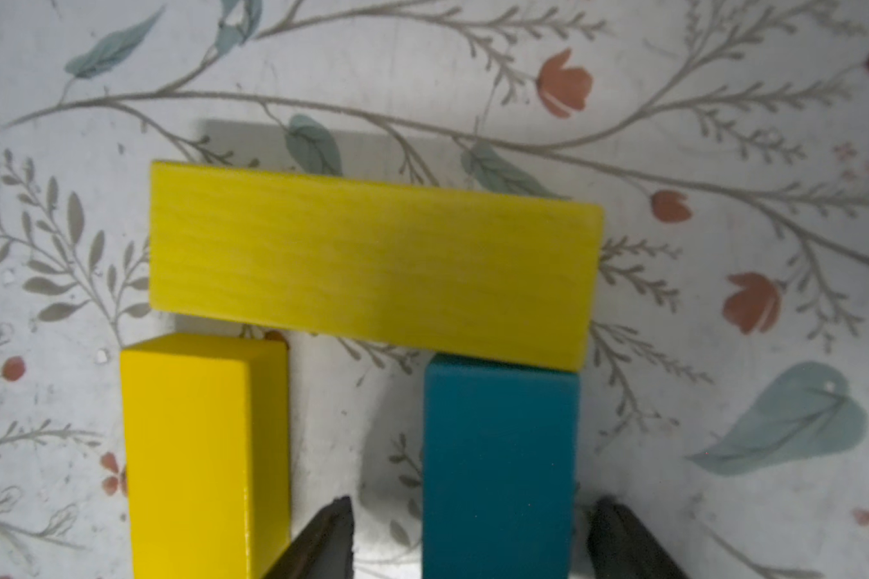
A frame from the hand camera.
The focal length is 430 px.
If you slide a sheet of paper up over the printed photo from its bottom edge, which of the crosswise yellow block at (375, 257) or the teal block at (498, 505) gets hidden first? the teal block
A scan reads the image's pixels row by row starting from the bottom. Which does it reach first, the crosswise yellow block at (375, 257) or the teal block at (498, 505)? the teal block
